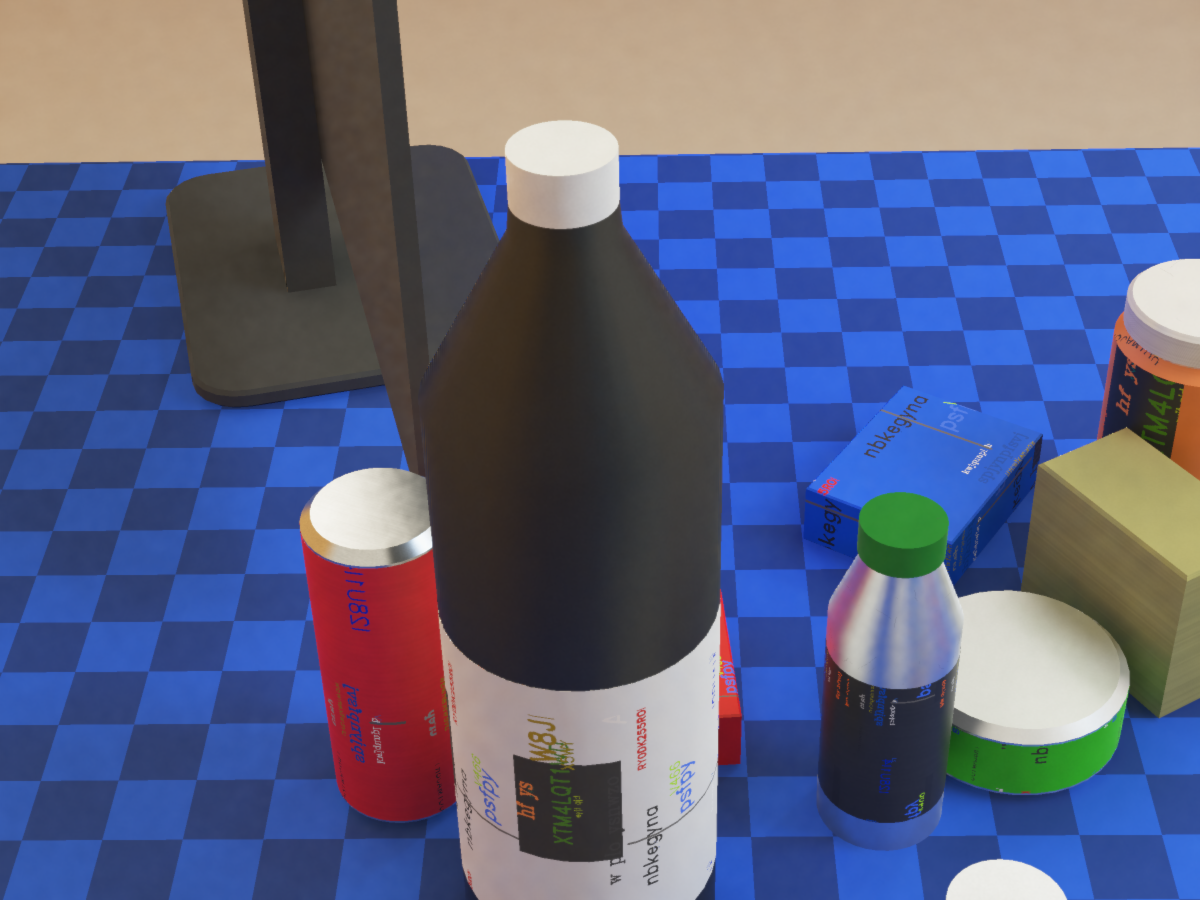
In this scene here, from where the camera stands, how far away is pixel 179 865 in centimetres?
74.6

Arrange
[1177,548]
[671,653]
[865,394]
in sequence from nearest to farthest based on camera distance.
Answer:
[671,653] → [1177,548] → [865,394]

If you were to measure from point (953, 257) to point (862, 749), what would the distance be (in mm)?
419

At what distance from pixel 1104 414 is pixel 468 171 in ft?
1.41

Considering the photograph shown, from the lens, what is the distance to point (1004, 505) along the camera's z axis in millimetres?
882

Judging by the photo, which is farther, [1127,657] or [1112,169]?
[1112,169]

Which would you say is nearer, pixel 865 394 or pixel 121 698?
pixel 121 698

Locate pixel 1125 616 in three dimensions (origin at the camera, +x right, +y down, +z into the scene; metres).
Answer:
(0.205, 0.065, 0.790)

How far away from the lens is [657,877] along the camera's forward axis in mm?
652

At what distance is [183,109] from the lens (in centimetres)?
298.8

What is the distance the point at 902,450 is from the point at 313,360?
29.4 centimetres

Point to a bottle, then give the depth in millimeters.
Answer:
[890, 678], 691 millimeters

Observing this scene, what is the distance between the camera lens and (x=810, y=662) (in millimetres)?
824

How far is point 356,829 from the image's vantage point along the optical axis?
758mm

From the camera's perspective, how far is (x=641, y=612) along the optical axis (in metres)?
0.58

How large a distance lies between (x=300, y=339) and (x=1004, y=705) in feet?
1.37

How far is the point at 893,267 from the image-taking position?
3.481ft

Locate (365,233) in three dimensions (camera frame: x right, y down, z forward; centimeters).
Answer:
(-9.6, -8.9, 83.0)
